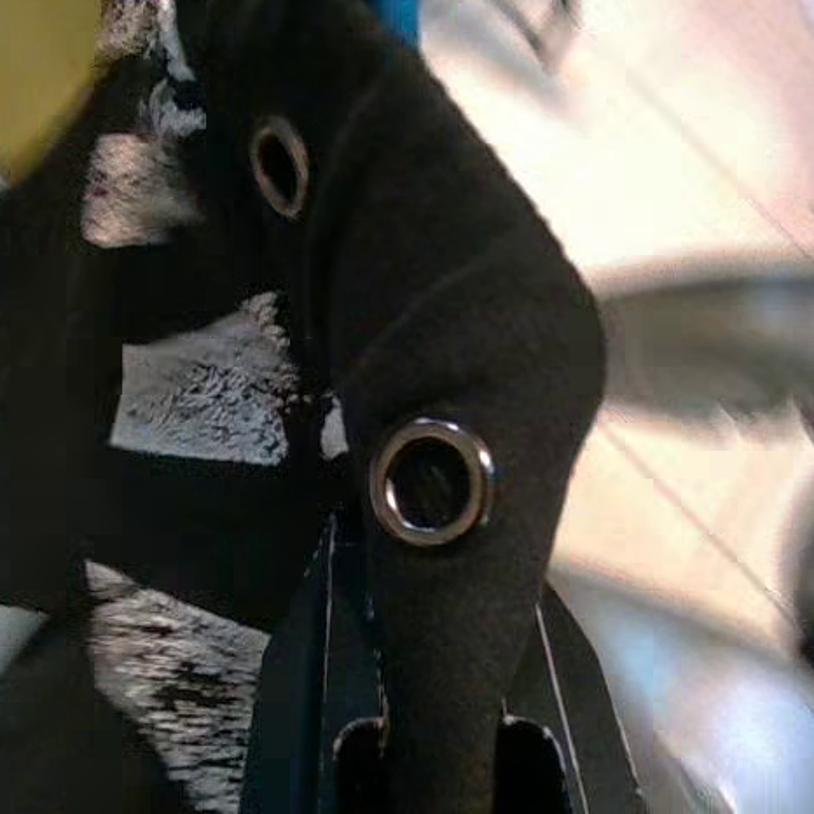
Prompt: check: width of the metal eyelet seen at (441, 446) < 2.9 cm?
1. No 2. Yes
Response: 2. Yes

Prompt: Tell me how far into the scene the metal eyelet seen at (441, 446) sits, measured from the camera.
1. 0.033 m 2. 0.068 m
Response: 2. 0.068 m

